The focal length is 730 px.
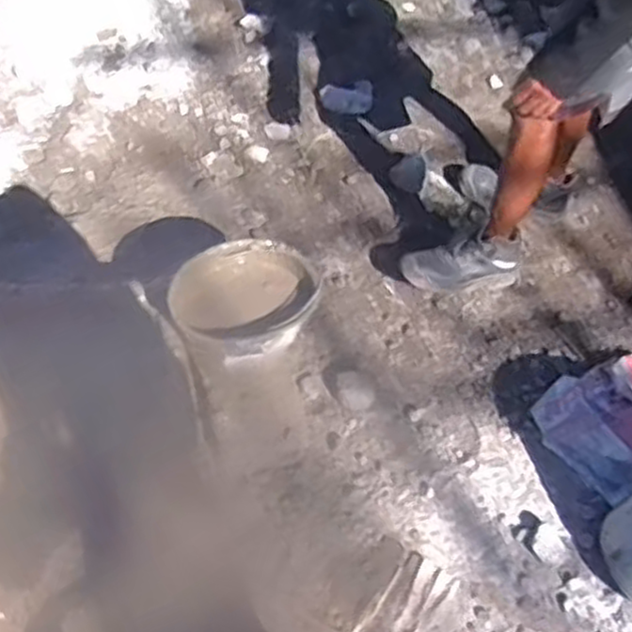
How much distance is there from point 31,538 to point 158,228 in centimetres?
94.5

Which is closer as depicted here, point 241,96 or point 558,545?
point 558,545

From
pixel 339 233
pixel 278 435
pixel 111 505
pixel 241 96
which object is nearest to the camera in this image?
pixel 111 505

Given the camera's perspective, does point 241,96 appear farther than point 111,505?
Yes

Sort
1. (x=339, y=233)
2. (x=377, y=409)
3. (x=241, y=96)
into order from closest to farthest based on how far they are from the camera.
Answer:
1. (x=377, y=409)
2. (x=339, y=233)
3. (x=241, y=96)

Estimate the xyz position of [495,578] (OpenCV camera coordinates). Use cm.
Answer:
(37.5, 56.7, 161.7)

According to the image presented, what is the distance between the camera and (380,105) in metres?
2.43

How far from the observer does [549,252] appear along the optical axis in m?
2.22

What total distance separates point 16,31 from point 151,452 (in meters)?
1.69

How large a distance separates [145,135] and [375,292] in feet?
2.81

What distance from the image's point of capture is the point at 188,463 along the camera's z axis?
5.054ft

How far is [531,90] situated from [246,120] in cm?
110.5

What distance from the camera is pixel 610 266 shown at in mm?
2290

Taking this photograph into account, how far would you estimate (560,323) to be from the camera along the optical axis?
206.9 cm

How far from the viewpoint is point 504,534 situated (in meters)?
1.68

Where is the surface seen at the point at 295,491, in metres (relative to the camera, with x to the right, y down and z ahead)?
(-0.050, 0.387, 1.603)

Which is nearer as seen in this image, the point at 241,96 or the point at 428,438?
the point at 428,438

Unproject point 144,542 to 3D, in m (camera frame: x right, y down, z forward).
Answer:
(-0.349, 0.459, 1.430)

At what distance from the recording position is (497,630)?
1545 mm

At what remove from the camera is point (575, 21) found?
4.319 ft

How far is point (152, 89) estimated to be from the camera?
2.33m

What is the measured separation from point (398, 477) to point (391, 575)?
23.0 centimetres

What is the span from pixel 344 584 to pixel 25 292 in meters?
0.94
